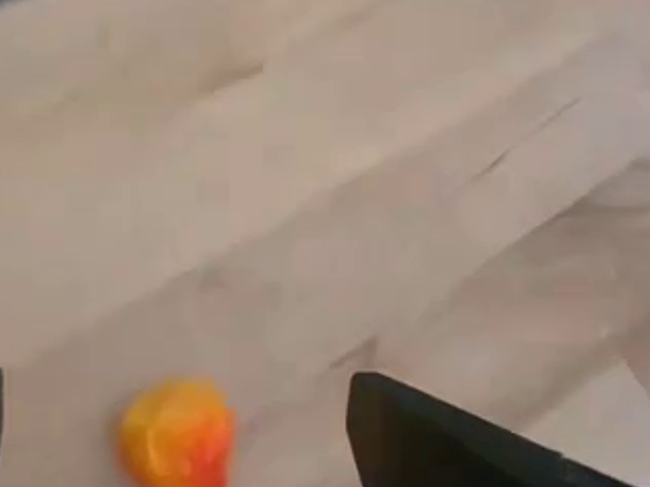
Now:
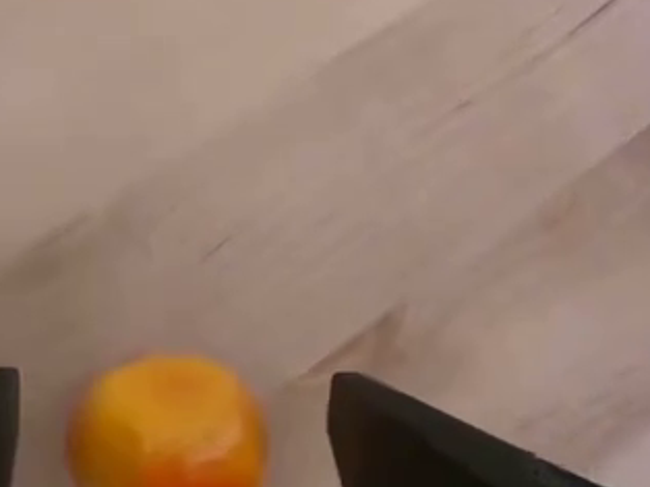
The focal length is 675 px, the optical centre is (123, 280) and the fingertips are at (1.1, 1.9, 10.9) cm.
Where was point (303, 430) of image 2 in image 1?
[319, 408]
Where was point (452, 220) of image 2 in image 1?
[409, 284]
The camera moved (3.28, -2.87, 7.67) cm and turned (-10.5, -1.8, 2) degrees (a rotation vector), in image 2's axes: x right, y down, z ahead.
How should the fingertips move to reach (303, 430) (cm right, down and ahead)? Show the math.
Same point in image 1: (319, 408)
Lens distortion: small
Corrected for the turn = (319, 408) rotated by (10.5, 1.8, -2) degrees = (341, 276)
Shift in y = 276 − 430 = -154 px
Pixels from centre = 276 − 280 = -4 px
Depth = (focal length × move down − pixels from centre × move ahead) ÷ shift = (675 × (-2.87) − (-4) × 7.67) ÷ (-154) = (-1937.25 − (-30.68)) ÷ (-154) = -1906.57 ÷ (-154) = 12.4 cm
Right of the camera = (x − centre x) × depth ÷ focal length = (303 − 123) × 12.4 ÷ 675 = 3.3 cm
Down from the camera = (y − centre y) × depth ÷ focal length = (430 − 280) × 12.4 ÷ 675 = 2.8 cm
Offset = (right, down, depth) − fingertips = (3.3, 2.8, 12.4) − (1.1, 1.9, 10.9) = (2.2, 0.9, 1.5) cm
Would closing now pinch that exact spot? maybe
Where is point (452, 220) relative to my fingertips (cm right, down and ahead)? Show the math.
Same point in image 1: (409, 284)
Lens distortion: small
Corrected for the turn = (409, 284) rotated by (10.5, 1.8, -2) degrees = (437, 147)
Shift in y = 147 − 220 = -73 px
Pixels from centre = 147 − 280 = -133 px
Depth = (focal length × move down − pixels from centre × move ahead) ÷ shift = (675 × (-2.87) − (-133) × 7.67) ÷ (-73) = (-1937.25 − (-1020.11)) ÷ (-73) = -917.14 ÷ (-73) = 12.6 cm
Right of the camera = (x − centre x) × depth ÷ focal length = (452 − 123) × 12.6 ÷ 675 = 6.1 cm
Down from the camera = (y − centre y) × depth ÷ focal length = (220 − 280) × 12.6 ÷ 675 = -1.1 cm
Offset = (right, down, depth) − fingertips = (6.1, -1.1, 12.6) − (1.1, 1.9, 10.9) = (5.0, -3.0, 1.7) cm
Would closing now pinch that exact spot? no
